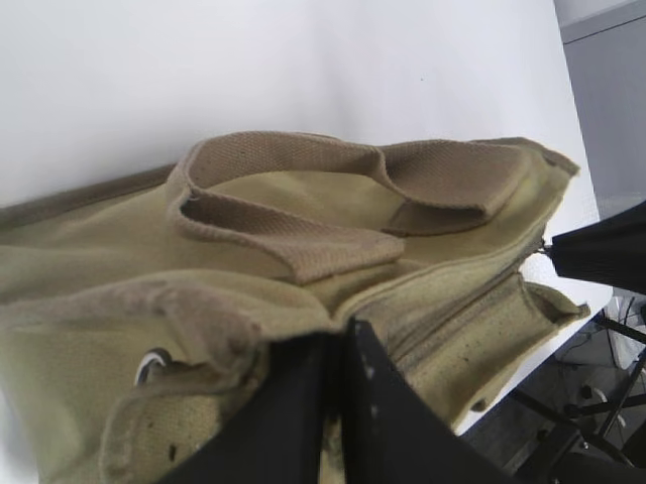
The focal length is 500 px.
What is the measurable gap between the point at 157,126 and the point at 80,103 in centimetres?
4.4

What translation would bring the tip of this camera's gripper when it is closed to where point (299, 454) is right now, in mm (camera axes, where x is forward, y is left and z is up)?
(-52, 6, 4)

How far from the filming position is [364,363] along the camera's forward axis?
3.71 inches

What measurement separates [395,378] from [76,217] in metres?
0.23

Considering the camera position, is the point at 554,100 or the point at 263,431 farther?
the point at 554,100

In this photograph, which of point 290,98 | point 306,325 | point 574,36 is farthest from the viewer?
point 574,36

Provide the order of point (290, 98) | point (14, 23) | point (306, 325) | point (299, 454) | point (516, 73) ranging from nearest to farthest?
point (299, 454), point (306, 325), point (14, 23), point (290, 98), point (516, 73)

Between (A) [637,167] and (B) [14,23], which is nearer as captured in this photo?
(B) [14,23]

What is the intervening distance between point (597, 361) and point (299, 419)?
8.015 ft

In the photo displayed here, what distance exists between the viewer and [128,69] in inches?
11.66

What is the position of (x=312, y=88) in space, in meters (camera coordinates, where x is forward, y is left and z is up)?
(0.383, 0.008, 0.106)

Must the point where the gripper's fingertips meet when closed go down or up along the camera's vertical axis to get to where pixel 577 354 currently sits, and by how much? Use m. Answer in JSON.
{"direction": "down", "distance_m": 0.526}

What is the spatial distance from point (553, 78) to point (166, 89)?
1.673ft

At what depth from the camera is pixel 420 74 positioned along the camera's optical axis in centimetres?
46.5

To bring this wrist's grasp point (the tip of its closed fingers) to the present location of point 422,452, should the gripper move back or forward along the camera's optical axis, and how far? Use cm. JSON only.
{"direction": "back", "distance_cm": 5.2}

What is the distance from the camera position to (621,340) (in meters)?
2.04

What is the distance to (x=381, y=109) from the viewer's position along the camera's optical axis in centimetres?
42.9

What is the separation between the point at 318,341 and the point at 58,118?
0.23 metres

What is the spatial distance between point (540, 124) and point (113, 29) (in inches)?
19.34

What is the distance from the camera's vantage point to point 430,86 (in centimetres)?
47.3

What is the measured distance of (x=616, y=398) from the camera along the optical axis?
2060 millimetres

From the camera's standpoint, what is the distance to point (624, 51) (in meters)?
0.78

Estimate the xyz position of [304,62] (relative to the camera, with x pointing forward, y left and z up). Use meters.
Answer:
(0.379, 0.014, 0.125)

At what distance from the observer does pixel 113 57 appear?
0.955 feet

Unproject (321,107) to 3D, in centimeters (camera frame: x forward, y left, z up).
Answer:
(38.7, 0.1, 9.2)

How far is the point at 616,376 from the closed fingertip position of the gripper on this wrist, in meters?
2.50

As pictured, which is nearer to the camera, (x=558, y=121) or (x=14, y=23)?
(x=14, y=23)
